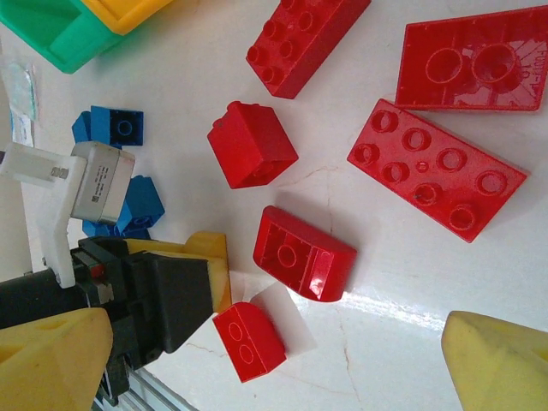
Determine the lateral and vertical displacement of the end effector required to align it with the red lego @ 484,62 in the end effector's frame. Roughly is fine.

Right 7cm, up 6cm

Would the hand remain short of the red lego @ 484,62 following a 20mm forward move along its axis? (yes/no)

Yes

